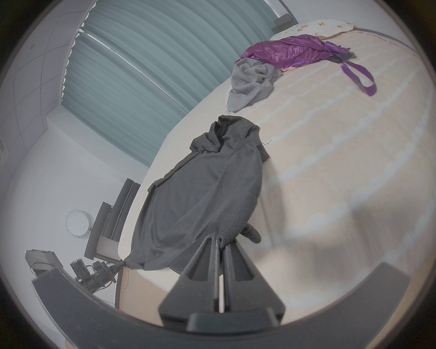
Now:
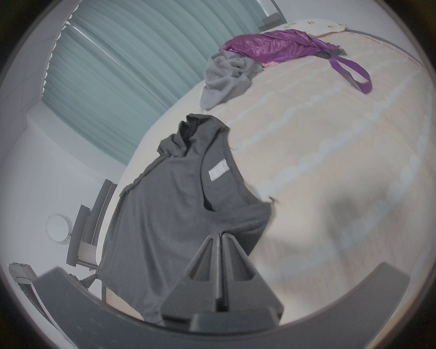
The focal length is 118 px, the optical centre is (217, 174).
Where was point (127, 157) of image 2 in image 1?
[148, 158]
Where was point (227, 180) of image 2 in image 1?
[261, 169]
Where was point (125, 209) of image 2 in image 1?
[156, 201]
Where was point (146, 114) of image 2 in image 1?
[168, 117]
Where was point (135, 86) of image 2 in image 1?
[156, 91]
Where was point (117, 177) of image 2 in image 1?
[139, 176]
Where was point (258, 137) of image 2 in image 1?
[285, 134]
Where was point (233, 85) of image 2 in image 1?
[258, 90]
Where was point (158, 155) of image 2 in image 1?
[190, 151]
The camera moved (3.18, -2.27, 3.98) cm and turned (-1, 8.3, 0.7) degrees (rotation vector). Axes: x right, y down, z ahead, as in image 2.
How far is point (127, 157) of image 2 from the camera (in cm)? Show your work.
In image 1: (148, 158)
Lens distortion: too large to triangulate
Depth by eye: about 196.7 cm
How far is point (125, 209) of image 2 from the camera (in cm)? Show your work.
In image 1: (156, 201)
Lens distortion: too large to triangulate
Depth by eye: about 35.1 cm
